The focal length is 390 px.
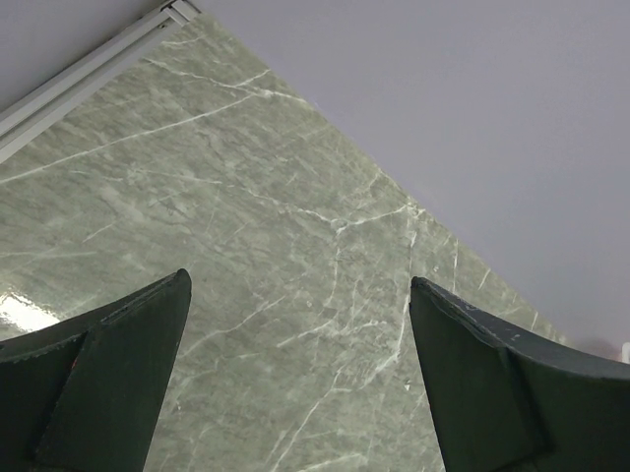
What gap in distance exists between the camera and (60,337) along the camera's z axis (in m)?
0.08

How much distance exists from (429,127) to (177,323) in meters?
0.49

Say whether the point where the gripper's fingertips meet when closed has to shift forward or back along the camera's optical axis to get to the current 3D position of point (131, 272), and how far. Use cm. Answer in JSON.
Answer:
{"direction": "forward", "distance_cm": 21.3}

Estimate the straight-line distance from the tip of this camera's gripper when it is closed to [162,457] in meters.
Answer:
0.28

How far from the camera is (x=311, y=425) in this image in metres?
0.41

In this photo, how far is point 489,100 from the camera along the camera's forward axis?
486 mm

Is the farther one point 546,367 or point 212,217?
point 212,217

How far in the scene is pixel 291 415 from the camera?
1.319 feet

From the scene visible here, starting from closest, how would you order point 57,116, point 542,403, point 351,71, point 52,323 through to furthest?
point 542,403
point 52,323
point 57,116
point 351,71

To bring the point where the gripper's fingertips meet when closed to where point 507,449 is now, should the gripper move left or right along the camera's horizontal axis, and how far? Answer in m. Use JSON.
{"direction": "right", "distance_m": 0.044}

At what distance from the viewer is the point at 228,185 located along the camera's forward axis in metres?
0.45

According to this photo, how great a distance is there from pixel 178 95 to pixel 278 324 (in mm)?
292

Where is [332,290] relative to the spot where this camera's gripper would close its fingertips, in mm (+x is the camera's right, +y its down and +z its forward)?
(29, 48, 336)

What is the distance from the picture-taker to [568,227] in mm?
582

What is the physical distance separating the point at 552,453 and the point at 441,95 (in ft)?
1.67

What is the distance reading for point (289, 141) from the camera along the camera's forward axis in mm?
530

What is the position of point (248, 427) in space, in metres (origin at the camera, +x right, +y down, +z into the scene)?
(-0.064, 0.185, 0.374)

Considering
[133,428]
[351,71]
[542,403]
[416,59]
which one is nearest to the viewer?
[542,403]

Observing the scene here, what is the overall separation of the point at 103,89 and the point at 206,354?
298 millimetres

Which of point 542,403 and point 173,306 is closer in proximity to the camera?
point 542,403

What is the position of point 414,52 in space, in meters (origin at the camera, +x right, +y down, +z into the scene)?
(0.126, -0.231, 0.475)

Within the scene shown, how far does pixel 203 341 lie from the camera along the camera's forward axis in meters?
0.38

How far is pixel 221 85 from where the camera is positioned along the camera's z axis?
1.628 ft

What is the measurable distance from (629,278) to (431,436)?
418mm

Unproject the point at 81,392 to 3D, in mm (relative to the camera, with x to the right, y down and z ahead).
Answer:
(-50, 33, 82)

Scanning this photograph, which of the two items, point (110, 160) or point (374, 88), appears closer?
point (110, 160)

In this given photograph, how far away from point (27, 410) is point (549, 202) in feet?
2.10
